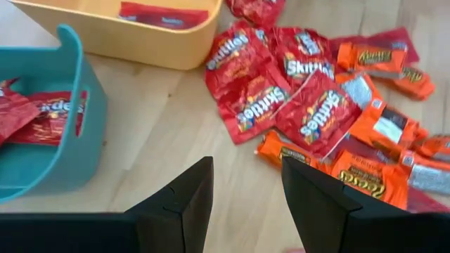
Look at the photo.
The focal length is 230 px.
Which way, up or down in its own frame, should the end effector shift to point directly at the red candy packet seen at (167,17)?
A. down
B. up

B. up

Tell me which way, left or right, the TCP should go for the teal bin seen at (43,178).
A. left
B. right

A. left

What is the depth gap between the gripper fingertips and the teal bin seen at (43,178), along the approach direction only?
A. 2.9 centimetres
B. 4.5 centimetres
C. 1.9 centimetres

A. 2.9 centimetres

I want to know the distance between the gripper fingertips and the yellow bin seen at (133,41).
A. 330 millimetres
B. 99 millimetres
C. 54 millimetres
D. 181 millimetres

D. 181 millimetres

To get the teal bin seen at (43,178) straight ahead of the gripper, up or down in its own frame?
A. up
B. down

B. down

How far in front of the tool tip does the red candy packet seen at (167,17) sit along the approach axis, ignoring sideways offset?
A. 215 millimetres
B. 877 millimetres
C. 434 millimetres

A. 215 millimetres

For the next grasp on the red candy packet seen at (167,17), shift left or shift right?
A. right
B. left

B. left

